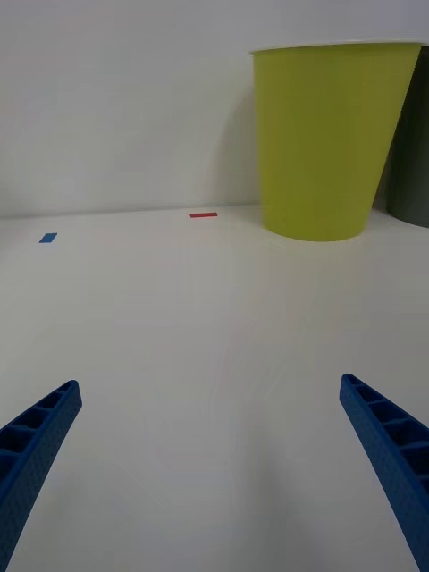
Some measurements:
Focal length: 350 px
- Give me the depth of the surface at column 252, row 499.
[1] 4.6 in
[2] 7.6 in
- 2
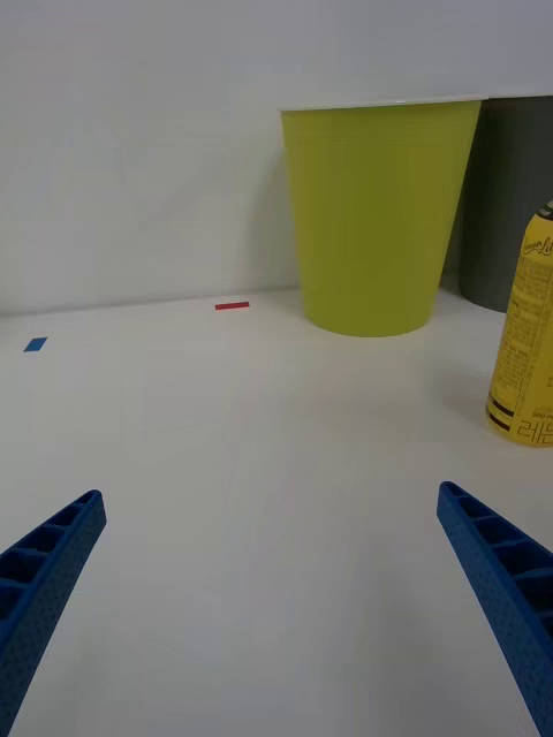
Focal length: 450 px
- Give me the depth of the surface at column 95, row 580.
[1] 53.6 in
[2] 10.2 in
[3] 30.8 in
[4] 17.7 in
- 2
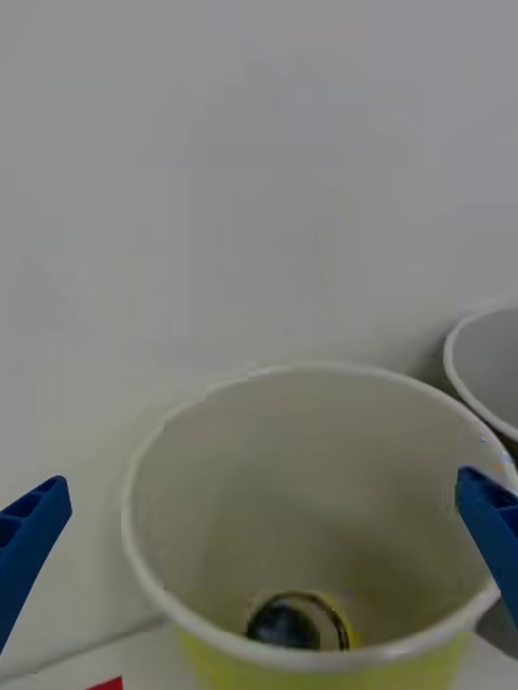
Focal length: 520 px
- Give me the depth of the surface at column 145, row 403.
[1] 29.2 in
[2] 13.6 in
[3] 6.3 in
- 2
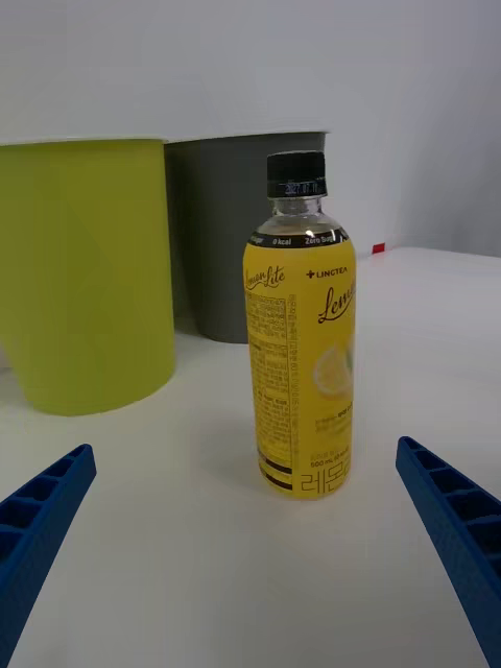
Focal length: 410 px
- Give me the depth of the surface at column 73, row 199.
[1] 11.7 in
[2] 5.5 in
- 1
